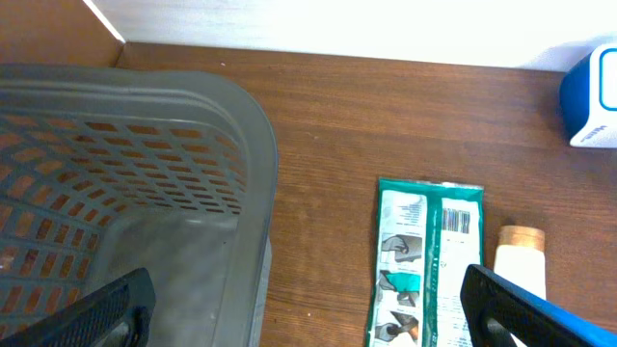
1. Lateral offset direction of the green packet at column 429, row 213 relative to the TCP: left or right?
right
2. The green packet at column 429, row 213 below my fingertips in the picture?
No.
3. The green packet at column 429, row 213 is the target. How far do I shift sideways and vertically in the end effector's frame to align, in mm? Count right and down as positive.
(162, 162)
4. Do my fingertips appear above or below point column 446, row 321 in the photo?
Above.
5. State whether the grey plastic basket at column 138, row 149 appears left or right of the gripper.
left
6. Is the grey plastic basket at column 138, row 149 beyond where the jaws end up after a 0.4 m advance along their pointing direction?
No.
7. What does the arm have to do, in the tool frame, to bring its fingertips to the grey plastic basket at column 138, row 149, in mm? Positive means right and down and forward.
(-147, 27, 178)
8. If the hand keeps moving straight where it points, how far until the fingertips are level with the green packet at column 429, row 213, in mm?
287
